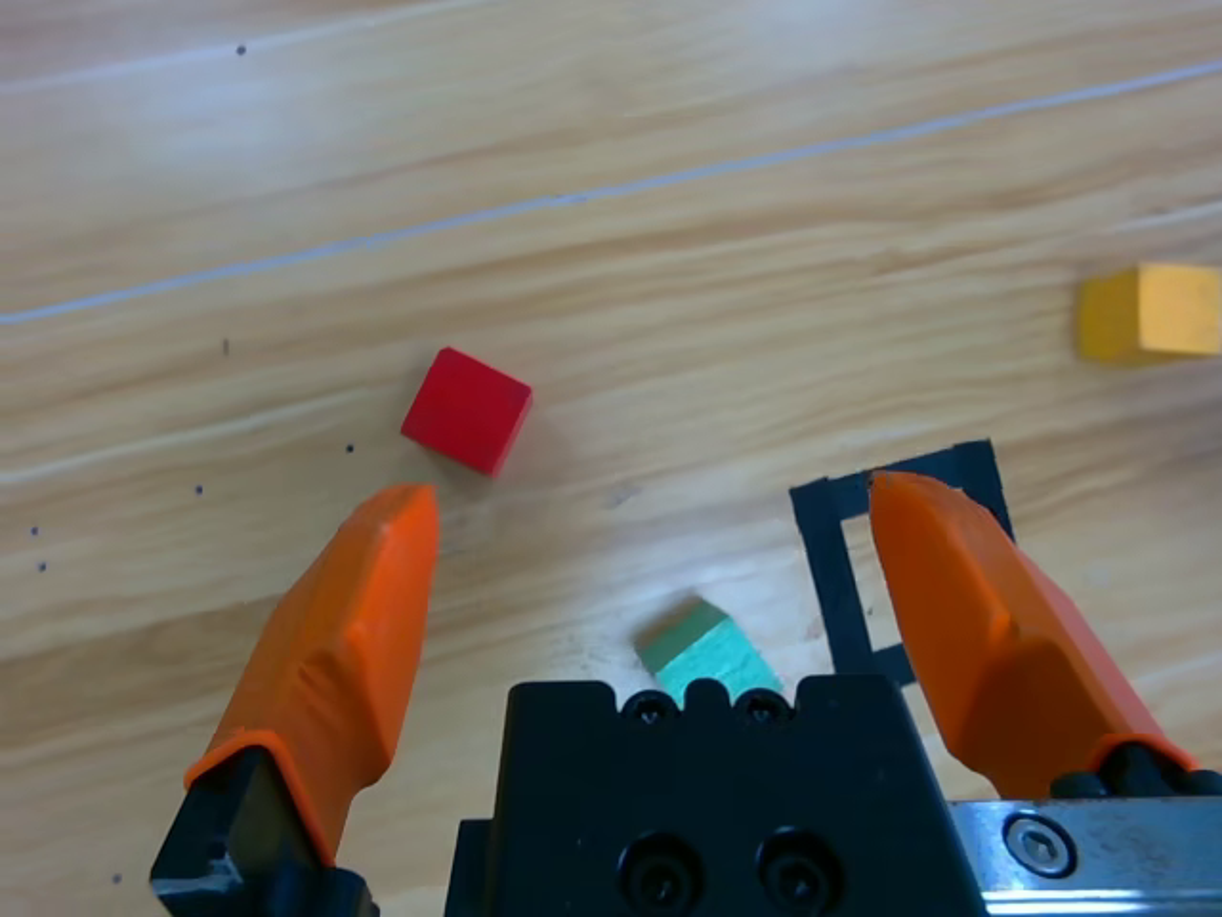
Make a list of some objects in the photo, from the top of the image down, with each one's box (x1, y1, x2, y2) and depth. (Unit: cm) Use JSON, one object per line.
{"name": "yellow block", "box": [1079, 264, 1222, 365], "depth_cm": 32.5}
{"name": "red cube", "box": [401, 348, 533, 476], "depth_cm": 29.7}
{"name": "green block", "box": [638, 602, 781, 703], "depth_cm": 30.0}

